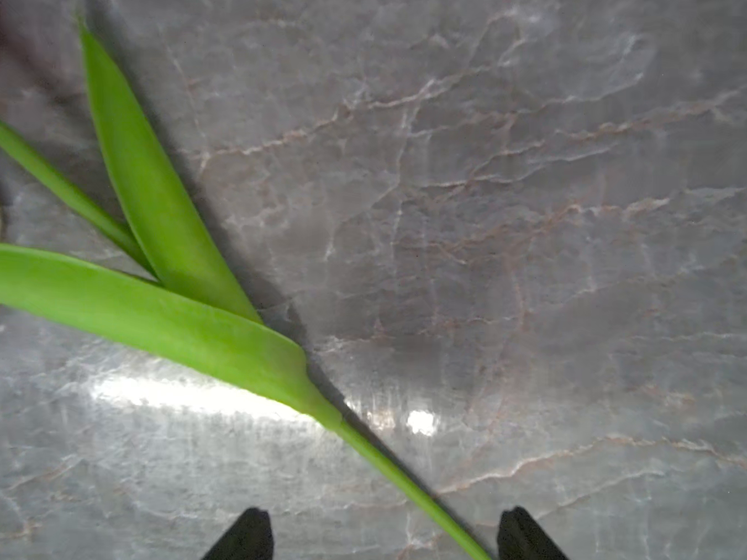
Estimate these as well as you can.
left or right for the leafy plant at (188, 317)
Answer: I'm going with left.
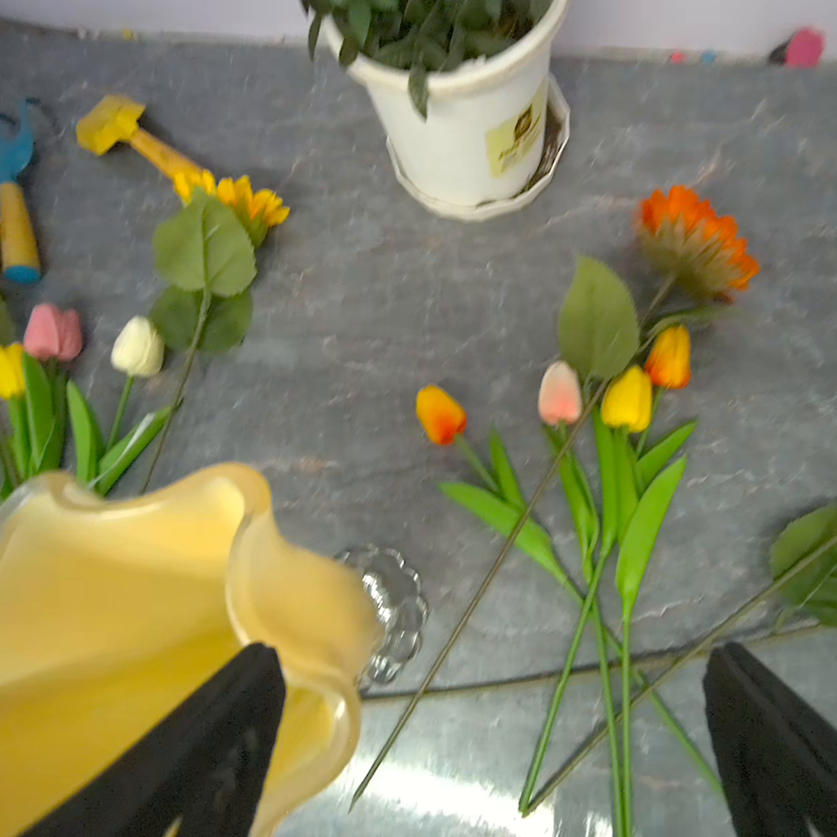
left or right for the orange flower at (691, 242)
Answer: I'm going with right.
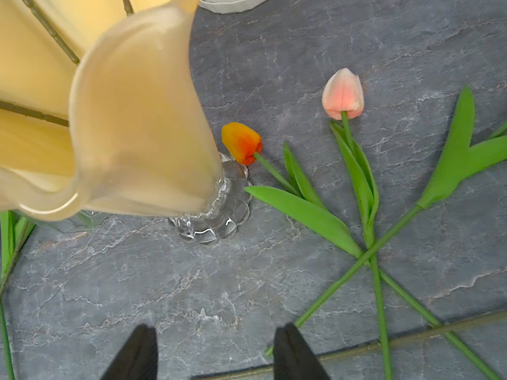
left or right for the broad leaf at (314, 216)
Answer: I'm going with right.
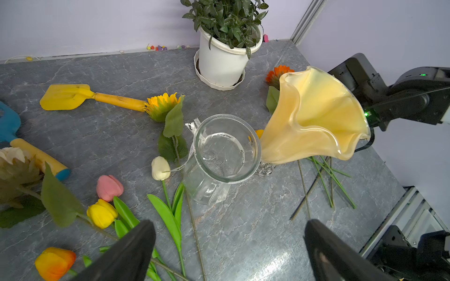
left or right for the orange tulip at (55, 260)
Answer: I'm going with left.
